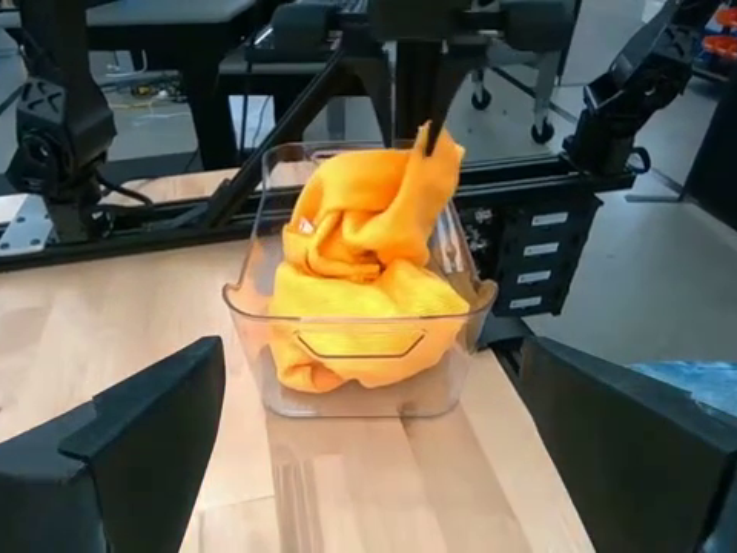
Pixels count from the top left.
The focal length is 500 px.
Question: which way to nudge the arm for the peak seen at [438, 154], left or right
Answer: right

Question: Does the TCP fall short of the peak seen at [438, 154] after 0.17 m along its heading? Write 1 for yes and 0 for no.
Answer: 1

